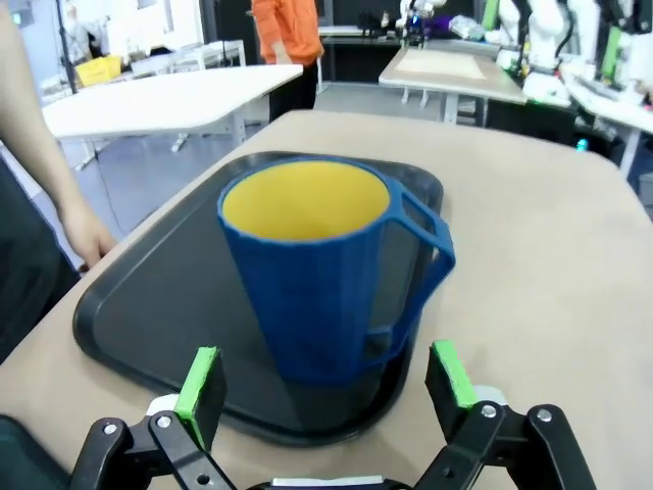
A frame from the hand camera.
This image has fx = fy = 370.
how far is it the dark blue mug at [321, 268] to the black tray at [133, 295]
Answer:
21.7 centimeters
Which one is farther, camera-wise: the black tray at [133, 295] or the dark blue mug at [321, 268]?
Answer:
The black tray
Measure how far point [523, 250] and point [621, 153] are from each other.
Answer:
164.0 centimeters
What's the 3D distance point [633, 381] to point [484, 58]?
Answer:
229.9 centimeters
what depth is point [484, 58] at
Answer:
193.5 centimeters
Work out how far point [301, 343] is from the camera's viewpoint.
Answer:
17.9 centimeters
